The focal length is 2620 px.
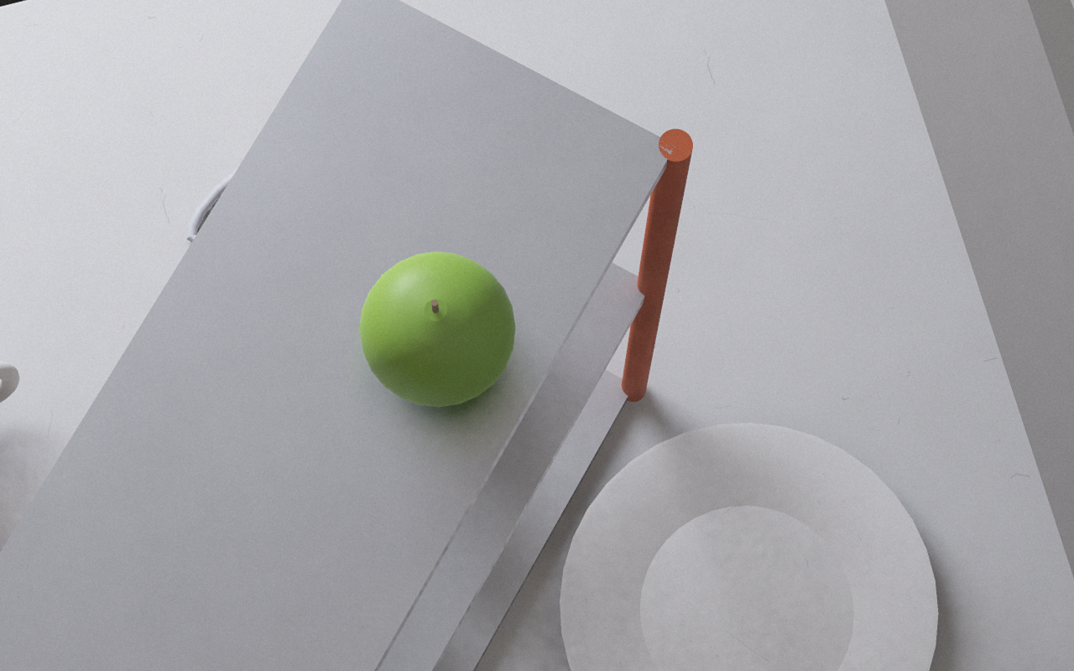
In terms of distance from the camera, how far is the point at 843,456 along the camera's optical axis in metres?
1.45

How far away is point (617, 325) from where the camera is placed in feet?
4.15

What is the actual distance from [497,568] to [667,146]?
426 millimetres

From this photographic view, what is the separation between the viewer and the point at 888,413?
4.839ft

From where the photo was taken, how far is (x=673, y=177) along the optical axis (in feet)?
3.58

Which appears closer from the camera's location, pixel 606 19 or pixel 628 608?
pixel 628 608

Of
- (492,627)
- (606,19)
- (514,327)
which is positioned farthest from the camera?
(606,19)

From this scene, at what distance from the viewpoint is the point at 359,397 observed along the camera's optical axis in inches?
41.19

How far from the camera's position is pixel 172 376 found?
1.05 metres

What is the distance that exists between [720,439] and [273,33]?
1.165 ft

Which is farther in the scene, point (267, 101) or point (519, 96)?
point (267, 101)

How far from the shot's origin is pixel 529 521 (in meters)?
1.45

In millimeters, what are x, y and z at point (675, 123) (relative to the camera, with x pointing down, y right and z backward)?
(-123, 80, -1519)

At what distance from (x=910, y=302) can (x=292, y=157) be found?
0.53 meters

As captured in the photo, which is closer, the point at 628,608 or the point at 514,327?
the point at 514,327

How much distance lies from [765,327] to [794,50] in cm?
16.9

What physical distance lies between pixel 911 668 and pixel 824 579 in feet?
0.22

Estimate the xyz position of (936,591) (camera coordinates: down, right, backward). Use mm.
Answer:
(142, 221, -1449)

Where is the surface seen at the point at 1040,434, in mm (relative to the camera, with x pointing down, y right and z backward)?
(55, 277, -1444)

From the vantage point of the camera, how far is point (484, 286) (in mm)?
1008

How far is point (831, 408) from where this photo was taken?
1.48 m

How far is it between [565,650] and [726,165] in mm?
299

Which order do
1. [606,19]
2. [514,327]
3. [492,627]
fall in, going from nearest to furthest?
[514,327]
[492,627]
[606,19]
